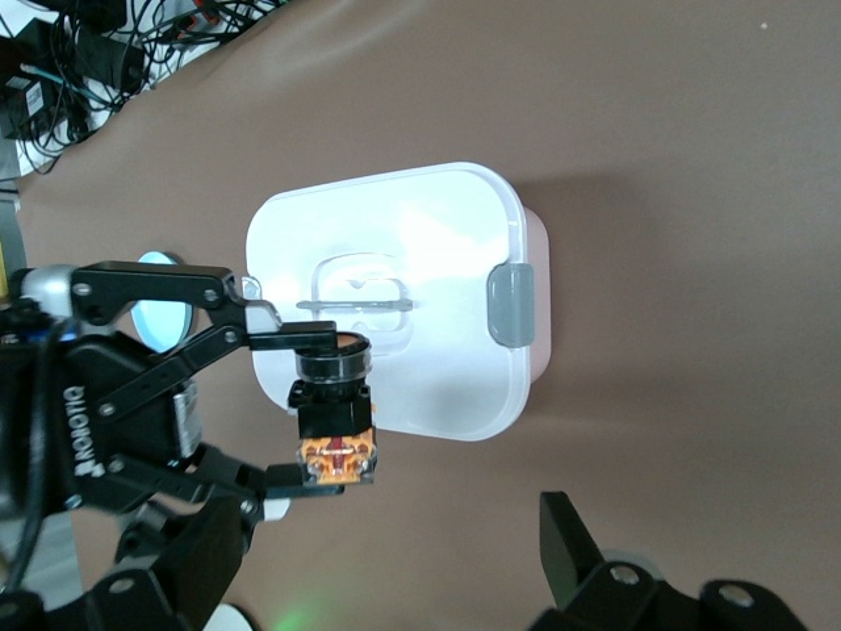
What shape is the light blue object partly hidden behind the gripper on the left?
Round, like a disc
Move the end effector until it points at the point at <335, 414> — how far in each direction, sideways and vertical? Answer in a sentence.
The horizontal and vertical correction to target the point at <335, 414> is 1.0 inches left and 0.5 inches up.
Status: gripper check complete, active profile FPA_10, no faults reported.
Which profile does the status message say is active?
The active profile is FPA_10.
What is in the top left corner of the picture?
It is a tangle of black cables with some black boxes.
Tell me the distance from the camera to the point at <335, 414>. Answer in a sentence.
From the lens, the point at <335, 414> is about 8.5 inches away.
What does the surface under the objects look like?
It is a plain, smooth brown surface.
